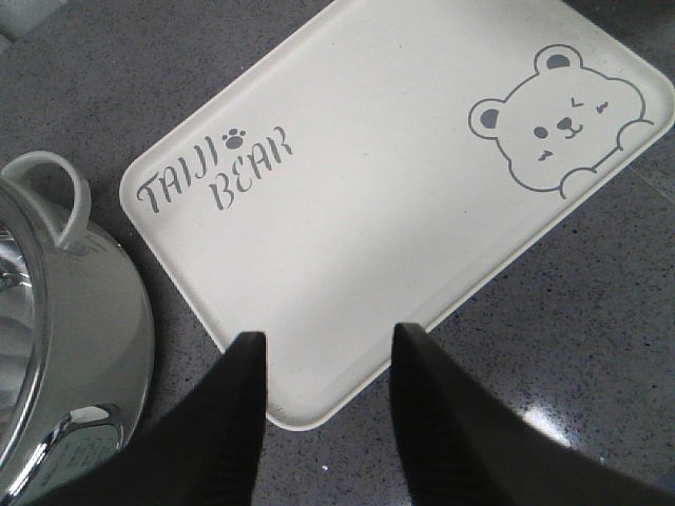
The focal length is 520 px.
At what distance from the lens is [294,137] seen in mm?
437

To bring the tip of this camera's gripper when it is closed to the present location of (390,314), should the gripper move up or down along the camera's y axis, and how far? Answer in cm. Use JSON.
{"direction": "down", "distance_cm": 3.1}

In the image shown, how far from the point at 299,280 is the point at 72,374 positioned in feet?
0.541

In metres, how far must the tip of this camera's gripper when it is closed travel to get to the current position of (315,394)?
0.261

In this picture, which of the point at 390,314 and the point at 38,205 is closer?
the point at 38,205

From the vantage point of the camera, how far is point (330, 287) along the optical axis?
1.283 feet

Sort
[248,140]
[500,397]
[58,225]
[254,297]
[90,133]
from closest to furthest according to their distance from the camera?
[58,225] → [500,397] → [254,297] → [248,140] → [90,133]

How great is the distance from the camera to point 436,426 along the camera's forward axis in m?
0.084

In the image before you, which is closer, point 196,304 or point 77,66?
point 196,304

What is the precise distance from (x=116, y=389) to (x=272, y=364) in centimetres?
10.6

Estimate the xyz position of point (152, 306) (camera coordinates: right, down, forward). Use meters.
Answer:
(-0.139, 0.061, 0.418)

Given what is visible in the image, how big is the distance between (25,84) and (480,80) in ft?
1.428

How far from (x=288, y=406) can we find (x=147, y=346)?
10.8cm

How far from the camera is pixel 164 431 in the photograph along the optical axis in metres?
0.076

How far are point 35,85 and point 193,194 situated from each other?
225mm

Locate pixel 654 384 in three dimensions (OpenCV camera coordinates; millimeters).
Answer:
(210, 99, 335)

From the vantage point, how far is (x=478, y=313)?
0.368m

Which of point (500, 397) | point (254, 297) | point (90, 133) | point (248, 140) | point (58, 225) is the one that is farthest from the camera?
point (90, 133)

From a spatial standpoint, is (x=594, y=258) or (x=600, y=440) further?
(x=594, y=258)

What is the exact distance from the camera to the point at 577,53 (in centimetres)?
41.1

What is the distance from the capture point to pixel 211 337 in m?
0.400

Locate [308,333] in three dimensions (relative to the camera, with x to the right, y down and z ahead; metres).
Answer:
(-0.013, 0.077, 0.382)

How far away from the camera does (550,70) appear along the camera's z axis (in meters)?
0.412

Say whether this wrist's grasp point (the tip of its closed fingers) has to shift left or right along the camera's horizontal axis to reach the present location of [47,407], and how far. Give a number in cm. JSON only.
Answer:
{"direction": "left", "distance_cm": 14.9}

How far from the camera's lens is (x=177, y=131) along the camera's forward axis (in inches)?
17.74

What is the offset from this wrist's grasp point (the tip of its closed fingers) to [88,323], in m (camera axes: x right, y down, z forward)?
(-0.142, 0.026, 0.192)

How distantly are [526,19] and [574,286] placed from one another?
0.221m
